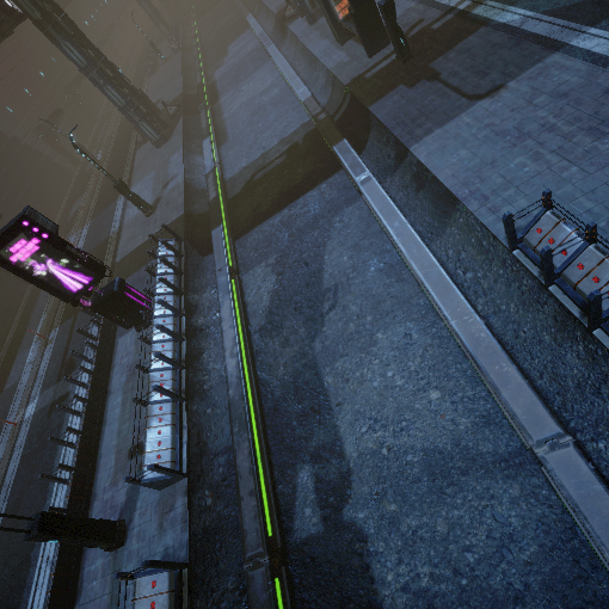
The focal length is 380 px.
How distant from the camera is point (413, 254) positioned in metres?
11.0

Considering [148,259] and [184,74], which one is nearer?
[148,259]

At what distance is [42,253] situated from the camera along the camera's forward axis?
12088mm

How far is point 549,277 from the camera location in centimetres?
809

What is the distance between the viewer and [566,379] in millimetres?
8175

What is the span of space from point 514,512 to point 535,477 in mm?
793

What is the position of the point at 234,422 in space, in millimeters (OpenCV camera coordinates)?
(-2057, 3360, 11254)

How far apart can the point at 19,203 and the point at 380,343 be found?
1262 inches

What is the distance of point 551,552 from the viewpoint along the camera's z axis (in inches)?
287

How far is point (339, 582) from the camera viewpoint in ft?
28.4

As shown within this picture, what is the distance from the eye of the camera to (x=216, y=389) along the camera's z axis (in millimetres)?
12838

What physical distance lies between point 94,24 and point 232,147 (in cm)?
6668

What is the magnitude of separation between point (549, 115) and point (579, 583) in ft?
35.0

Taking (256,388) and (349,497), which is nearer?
(349,497)

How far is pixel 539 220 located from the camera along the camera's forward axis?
854 centimetres

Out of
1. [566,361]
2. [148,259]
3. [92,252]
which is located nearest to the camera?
[566,361]

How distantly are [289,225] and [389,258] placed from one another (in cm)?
526

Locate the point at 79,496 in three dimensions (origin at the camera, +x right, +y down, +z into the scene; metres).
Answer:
(-6.99, 5.87, 11.89)

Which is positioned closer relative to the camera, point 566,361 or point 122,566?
point 566,361

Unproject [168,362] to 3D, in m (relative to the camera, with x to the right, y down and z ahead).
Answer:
(-4.48, 1.86, 12.47)

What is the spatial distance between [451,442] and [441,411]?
699 millimetres

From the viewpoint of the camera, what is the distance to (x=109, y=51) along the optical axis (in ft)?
205

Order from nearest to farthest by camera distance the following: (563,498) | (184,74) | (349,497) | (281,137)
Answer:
(563,498)
(349,497)
(281,137)
(184,74)
